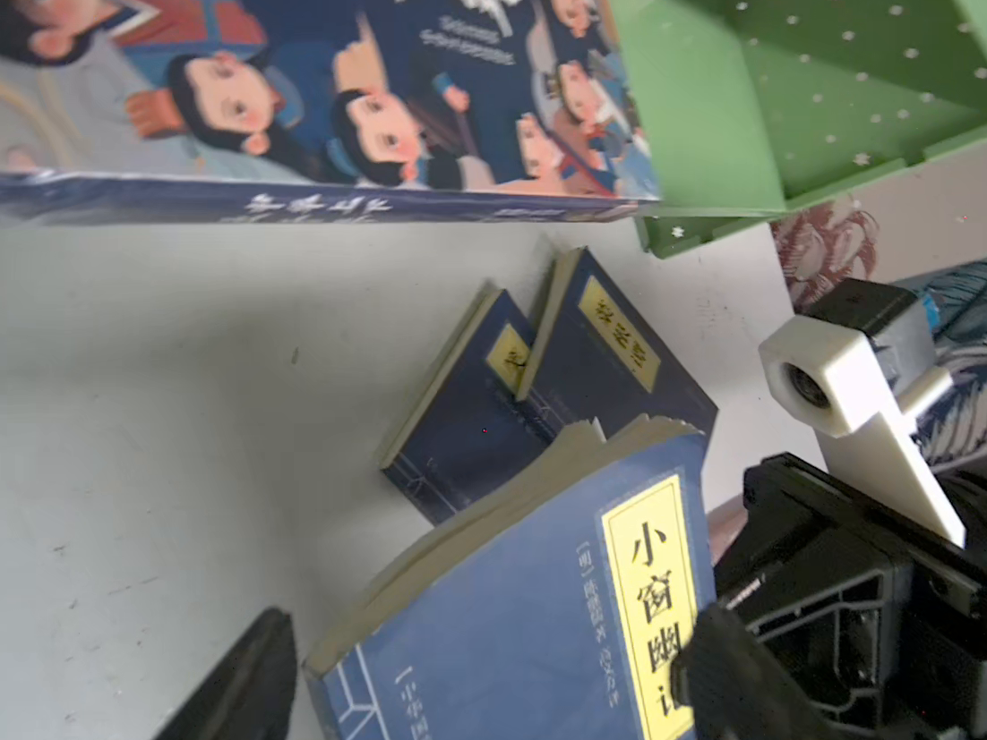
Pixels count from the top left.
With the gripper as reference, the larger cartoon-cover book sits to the left.
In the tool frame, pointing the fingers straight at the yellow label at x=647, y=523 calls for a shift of 0.051 metres to the right and 0.059 metres down.
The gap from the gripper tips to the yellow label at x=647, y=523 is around 0.109 metres.
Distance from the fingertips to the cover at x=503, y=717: 0.089 metres.
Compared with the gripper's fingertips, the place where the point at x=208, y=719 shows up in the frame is lower.
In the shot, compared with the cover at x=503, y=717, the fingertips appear higher.
